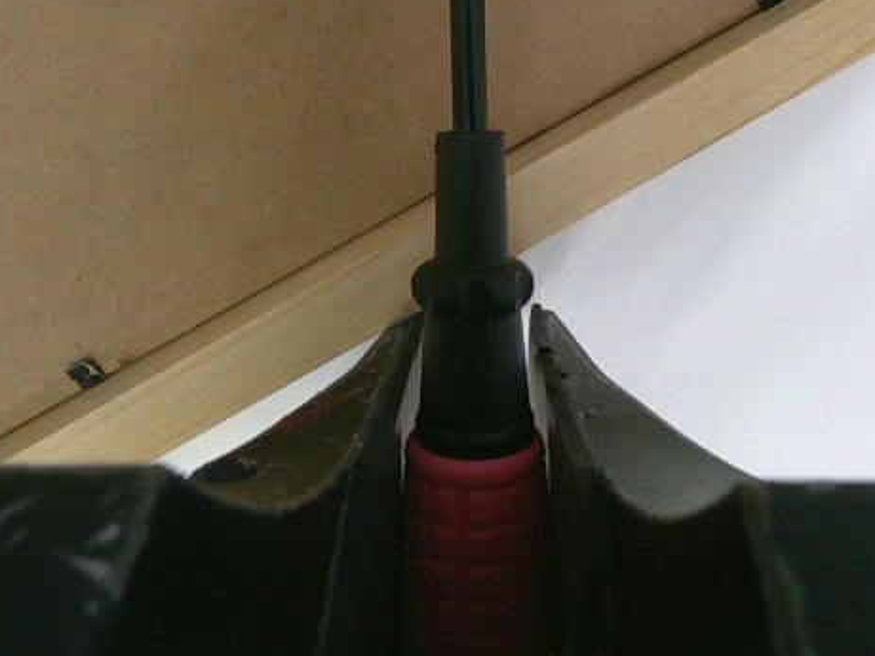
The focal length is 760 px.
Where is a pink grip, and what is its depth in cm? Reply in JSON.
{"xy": [472, 542], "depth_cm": 9.5}
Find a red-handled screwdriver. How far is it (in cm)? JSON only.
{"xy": [476, 476], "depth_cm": 9.5}
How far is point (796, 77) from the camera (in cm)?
15.5
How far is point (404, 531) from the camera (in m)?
0.102
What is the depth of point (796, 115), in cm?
17.4
